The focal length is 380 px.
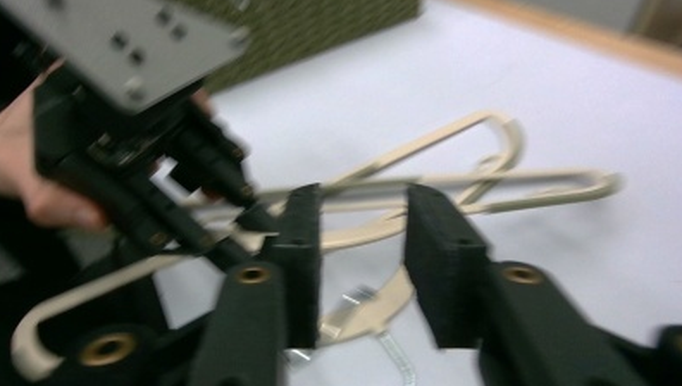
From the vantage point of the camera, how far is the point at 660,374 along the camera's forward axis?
0.062m

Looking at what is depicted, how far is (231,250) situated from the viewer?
0.612 ft

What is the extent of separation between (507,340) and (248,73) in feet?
1.397

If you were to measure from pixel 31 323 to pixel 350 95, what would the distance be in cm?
32.7

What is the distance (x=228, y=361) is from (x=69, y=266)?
28.3cm

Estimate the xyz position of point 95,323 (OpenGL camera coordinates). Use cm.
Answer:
(-15.9, -8.4, -23.7)

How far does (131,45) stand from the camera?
0.444ft

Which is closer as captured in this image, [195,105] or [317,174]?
[195,105]

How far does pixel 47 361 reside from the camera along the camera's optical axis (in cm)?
22.0

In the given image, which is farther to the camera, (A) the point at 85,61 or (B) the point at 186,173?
(B) the point at 186,173

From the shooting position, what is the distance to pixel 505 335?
6.5cm

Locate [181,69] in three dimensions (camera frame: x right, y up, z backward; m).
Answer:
(-0.063, 0.048, -0.145)

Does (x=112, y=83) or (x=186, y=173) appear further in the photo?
(x=186, y=173)

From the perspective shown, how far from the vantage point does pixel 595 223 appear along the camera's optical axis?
262 mm

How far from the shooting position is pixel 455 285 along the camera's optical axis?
8.0 centimetres

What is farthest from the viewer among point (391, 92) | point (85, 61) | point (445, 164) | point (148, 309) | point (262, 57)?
point (262, 57)

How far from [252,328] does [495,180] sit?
272mm

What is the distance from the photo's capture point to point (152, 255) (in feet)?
0.550

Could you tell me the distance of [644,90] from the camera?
362 mm

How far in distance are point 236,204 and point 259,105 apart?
8.78 inches

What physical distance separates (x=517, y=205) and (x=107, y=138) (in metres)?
0.252

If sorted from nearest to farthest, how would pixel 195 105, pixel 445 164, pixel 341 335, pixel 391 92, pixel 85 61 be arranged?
pixel 85 61 → pixel 195 105 → pixel 341 335 → pixel 445 164 → pixel 391 92

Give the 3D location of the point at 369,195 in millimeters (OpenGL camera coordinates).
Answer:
(22, -2, -299)
